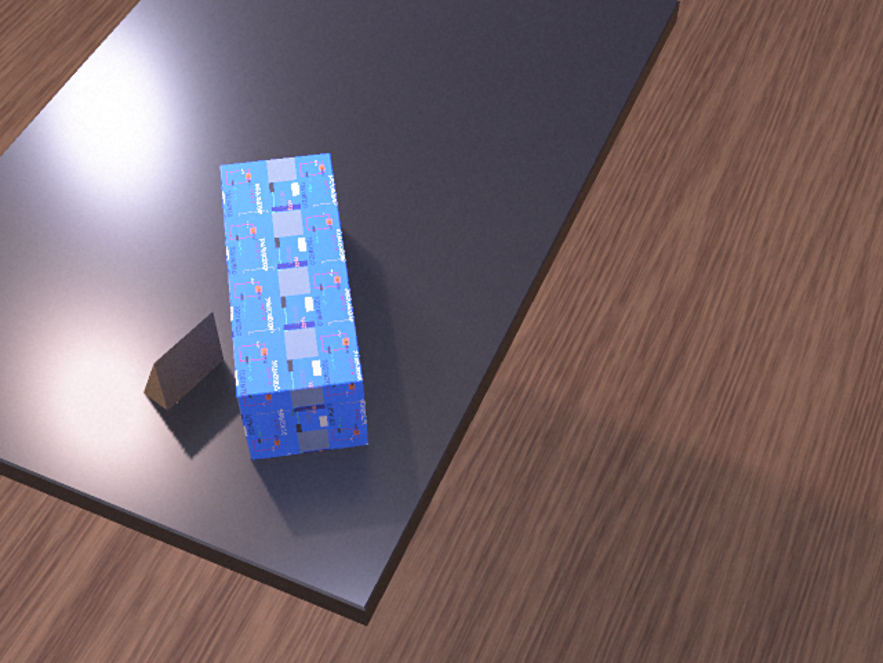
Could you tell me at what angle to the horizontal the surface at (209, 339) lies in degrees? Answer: about 90 degrees
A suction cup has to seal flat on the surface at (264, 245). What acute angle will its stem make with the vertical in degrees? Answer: about 0 degrees
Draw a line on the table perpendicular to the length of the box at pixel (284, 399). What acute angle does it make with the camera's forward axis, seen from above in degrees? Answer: about 81 degrees
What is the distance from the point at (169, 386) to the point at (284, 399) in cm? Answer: about 13 cm
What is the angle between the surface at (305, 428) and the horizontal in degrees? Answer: about 90 degrees
